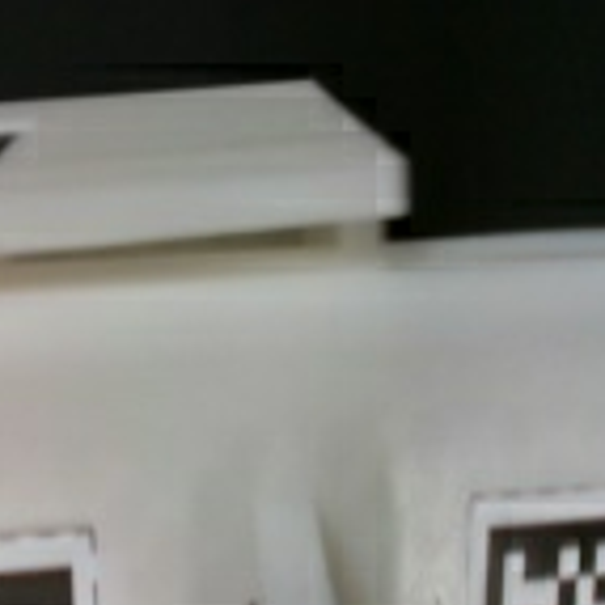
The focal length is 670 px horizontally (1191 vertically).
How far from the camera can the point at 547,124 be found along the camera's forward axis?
0.145 meters

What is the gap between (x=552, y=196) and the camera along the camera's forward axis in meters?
0.148

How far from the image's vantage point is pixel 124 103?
124 millimetres

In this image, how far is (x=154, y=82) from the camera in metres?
0.129

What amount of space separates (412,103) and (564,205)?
0.119 feet

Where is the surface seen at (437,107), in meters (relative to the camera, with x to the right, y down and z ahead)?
(0.028, -0.022, 0.140)

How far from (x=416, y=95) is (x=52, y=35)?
0.072 metres

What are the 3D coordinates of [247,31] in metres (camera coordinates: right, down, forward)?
(-0.011, -0.030, 0.131)

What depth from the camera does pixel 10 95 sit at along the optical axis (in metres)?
0.125

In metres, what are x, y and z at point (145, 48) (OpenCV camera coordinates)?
(-0.030, -0.028, 0.128)

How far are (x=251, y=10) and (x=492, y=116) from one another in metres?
0.052

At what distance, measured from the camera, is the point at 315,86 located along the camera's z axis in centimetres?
13.5

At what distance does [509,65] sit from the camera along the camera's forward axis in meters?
0.142

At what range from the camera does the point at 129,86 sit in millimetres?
129

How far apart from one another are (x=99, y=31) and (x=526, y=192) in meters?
0.090

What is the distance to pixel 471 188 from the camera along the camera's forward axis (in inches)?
5.69
